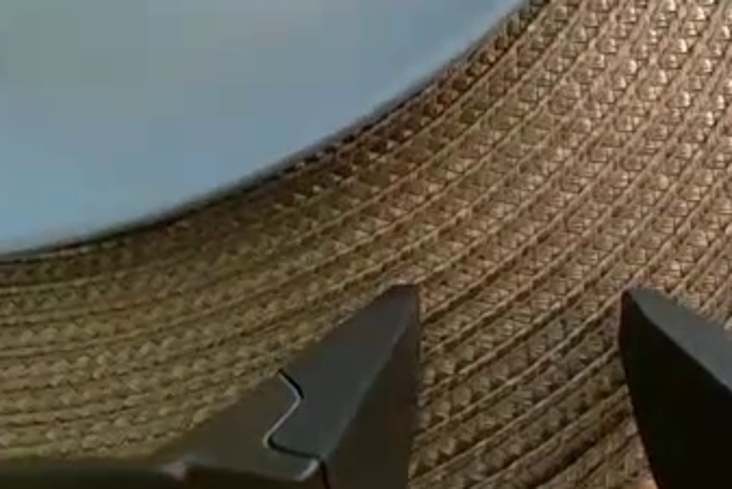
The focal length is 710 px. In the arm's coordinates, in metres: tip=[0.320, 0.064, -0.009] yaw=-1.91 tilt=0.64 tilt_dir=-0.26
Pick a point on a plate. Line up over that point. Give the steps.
Plate: pixel (157, 1)
Going straight down, the gripper lands at: (526, 321)
Error right in the image ≈ -0.067 m
Error up in the image ≈ 0.059 m
Image right, in the arm's axes = (cos(yaw), sin(yaw)) = (cos(-1.91), sin(-1.91)) = (-0.333, -0.943)
Image up, in the arm's axes = (-sin(yaw), cos(yaw)) = (0.943, -0.333)
Move = error right × image right + error up × image up = -0.067 × (-0.333, -0.943) + 0.059 × (0.943, -0.333) = (0.078, 0.044) m
Goal = tip + move = (0.320, 0.064) + (0.078, 0.044) = (0.398, 0.108) m
Length of the move = √(0.078² + 0.044²) = 0.090 m
Already lined up (within 0.02 m)? 0.090 ≥ 0.02, so no
